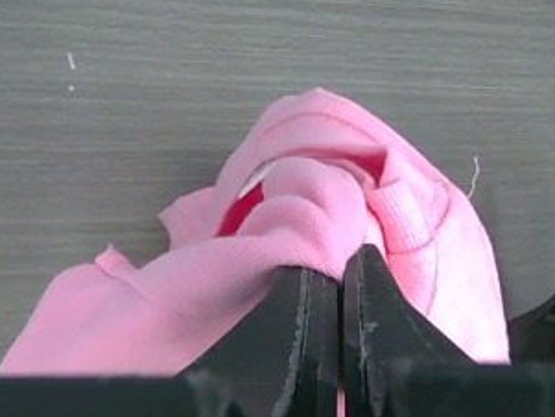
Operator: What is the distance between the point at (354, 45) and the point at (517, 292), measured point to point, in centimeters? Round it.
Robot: 21 cm.
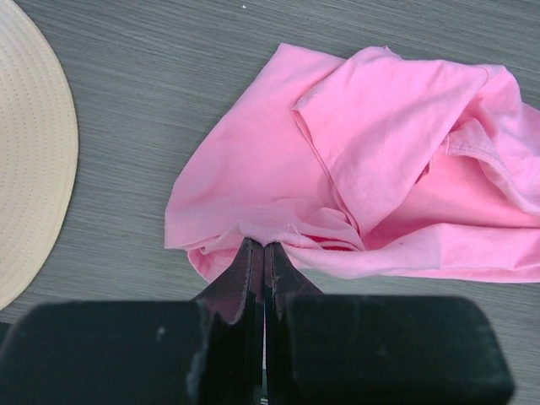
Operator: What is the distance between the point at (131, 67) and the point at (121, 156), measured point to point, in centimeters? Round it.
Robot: 8 cm.
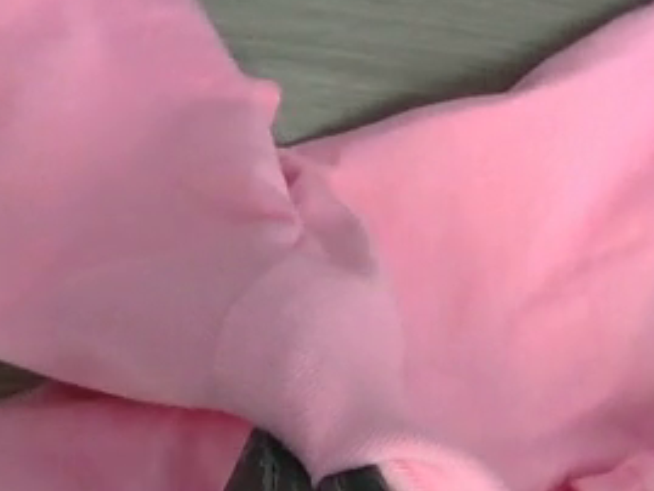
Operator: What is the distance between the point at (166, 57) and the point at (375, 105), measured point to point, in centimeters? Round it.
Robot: 7 cm.
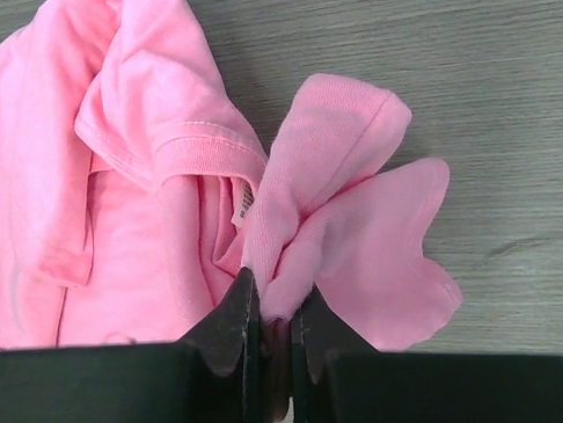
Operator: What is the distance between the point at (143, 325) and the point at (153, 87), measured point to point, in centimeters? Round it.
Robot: 17 cm.
